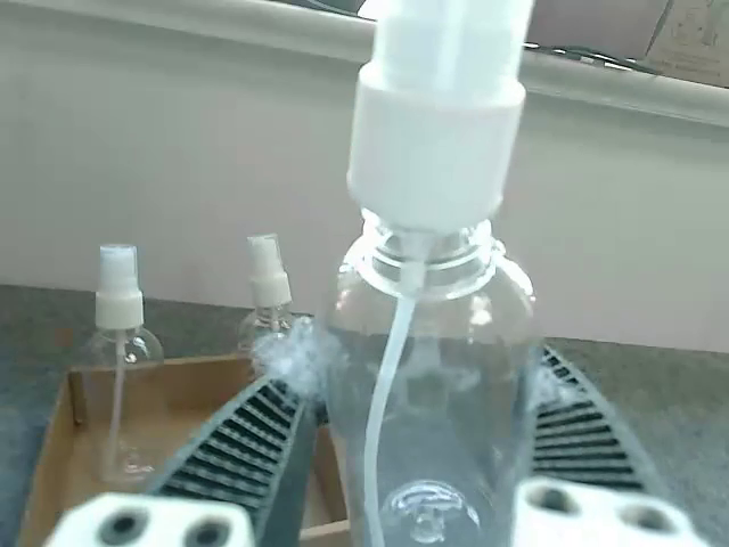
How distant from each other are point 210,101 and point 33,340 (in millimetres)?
242

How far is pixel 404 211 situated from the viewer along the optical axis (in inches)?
3.44

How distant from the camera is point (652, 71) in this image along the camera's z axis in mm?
424

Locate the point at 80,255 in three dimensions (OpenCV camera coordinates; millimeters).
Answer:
(-267, -16, 485)

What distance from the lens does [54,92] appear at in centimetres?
42.8

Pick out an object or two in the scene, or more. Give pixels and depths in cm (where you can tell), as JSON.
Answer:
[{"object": "clear bottle", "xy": [439, 341]}, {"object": "cardboard box", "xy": [46, 478], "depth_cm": 26.3}]

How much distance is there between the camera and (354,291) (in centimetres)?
10.0

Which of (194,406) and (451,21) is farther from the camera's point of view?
(194,406)

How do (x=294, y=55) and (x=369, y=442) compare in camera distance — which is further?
(x=294, y=55)

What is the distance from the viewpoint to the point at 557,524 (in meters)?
0.07

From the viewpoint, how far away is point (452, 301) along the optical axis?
0.319 feet

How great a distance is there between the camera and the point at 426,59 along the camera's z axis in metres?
0.08

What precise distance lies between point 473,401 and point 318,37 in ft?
1.18

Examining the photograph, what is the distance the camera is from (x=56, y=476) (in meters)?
0.28

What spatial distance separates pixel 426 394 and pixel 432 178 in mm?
43

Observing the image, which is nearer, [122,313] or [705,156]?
[122,313]

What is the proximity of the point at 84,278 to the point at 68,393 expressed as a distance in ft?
0.61

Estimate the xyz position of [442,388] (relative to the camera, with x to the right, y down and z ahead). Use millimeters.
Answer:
(15, 22, 100)
